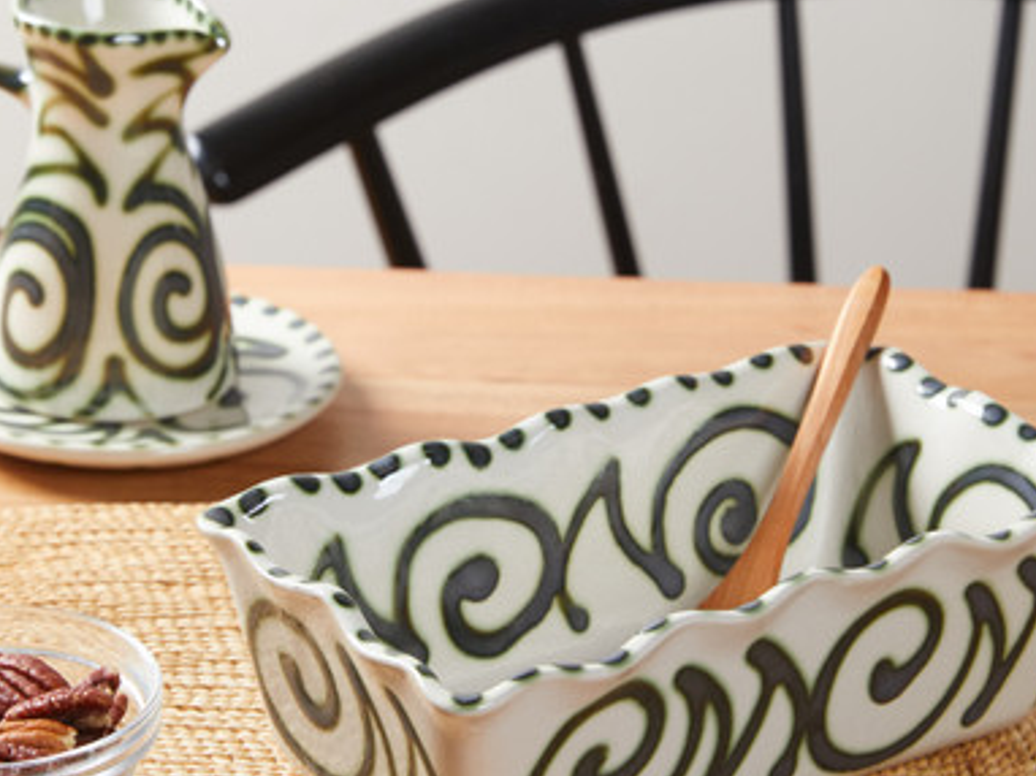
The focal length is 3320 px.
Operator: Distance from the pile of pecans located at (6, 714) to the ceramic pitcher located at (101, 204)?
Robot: 0.30m
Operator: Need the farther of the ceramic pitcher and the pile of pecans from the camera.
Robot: the ceramic pitcher
